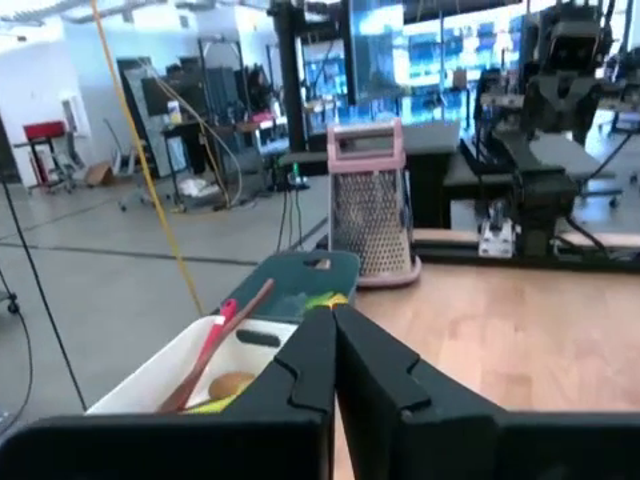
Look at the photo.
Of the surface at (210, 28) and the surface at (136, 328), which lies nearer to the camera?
the surface at (136, 328)
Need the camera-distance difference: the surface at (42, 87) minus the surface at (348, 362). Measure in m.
about 5.21 meters
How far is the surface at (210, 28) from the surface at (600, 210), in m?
about 4.75 meters
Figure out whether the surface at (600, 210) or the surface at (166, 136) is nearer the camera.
the surface at (600, 210)
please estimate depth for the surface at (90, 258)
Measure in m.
about 3.69 meters
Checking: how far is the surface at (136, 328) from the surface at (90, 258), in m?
about 1.64 meters
